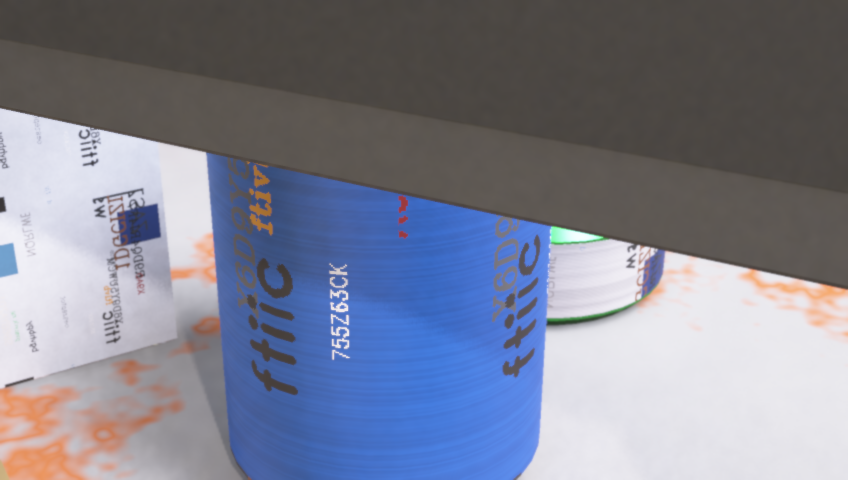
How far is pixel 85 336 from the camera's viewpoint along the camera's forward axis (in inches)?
13.40

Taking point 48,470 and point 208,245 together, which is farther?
point 208,245

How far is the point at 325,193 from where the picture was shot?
0.238 meters

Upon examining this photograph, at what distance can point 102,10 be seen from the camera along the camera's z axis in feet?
0.529

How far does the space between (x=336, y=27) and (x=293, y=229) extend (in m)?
0.103

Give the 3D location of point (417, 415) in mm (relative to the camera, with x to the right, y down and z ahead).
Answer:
(-1, 39, 261)

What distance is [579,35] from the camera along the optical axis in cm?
13.0

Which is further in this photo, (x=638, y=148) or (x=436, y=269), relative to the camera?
(x=436, y=269)

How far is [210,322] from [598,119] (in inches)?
9.97

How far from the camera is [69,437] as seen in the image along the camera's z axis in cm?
31.3

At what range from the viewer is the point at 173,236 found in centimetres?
42.3

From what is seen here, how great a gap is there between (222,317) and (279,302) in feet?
0.097

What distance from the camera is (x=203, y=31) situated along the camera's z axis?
0.507 ft

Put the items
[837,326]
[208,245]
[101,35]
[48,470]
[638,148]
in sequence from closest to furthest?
[638,148] → [101,35] → [48,470] → [837,326] → [208,245]

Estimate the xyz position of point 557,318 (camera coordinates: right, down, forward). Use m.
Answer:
(0.041, 0.024, 0.362)

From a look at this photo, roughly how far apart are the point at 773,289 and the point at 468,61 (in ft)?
0.909

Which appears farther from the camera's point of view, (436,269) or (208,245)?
(208,245)

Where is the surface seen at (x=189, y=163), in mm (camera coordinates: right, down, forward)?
(-97, -32, 486)

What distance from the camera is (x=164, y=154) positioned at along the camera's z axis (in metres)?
0.494

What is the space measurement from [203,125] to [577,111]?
5.5cm

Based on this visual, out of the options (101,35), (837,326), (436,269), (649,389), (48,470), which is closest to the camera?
(101,35)

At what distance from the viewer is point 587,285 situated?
14.10 inches

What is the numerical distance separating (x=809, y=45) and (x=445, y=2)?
0.041 metres
